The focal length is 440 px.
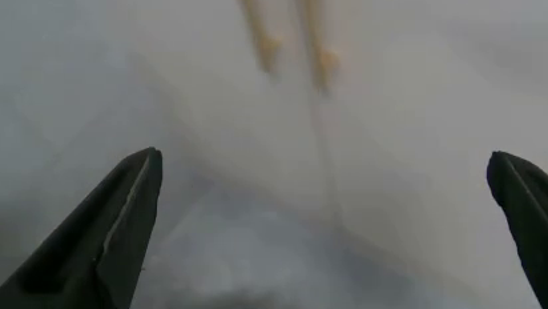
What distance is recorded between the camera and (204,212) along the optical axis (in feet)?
3.74

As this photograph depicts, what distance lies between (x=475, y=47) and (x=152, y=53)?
62.7cm

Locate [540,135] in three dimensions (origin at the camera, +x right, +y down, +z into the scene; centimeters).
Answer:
(29.4, -2.1, 46.3)

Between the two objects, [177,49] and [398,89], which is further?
[177,49]

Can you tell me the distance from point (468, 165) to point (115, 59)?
2.177 ft

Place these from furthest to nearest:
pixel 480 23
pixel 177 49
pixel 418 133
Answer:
pixel 177 49 > pixel 418 133 > pixel 480 23

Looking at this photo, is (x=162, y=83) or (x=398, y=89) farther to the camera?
(x=162, y=83)

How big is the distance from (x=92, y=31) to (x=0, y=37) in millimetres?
150

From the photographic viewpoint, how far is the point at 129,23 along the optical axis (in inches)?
32.64

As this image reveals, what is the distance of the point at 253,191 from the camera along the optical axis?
1084 mm

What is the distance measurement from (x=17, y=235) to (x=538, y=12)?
2.881ft

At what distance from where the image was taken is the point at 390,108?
59.0cm

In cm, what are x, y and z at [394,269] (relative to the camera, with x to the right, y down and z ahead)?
(25.6, 24.5, 90.1)

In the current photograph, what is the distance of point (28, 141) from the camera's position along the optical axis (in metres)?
0.78

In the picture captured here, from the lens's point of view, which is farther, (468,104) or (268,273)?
(268,273)

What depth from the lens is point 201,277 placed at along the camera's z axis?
1.05m

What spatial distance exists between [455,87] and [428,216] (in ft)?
0.94

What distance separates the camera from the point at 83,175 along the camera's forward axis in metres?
0.88

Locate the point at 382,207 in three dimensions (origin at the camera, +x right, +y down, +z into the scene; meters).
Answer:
(0.198, 0.096, 0.778)

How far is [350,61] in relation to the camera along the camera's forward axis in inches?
22.79

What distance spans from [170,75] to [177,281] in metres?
0.51

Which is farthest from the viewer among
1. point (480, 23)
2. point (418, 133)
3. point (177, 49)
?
point (177, 49)

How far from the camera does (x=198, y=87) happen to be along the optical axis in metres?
0.86
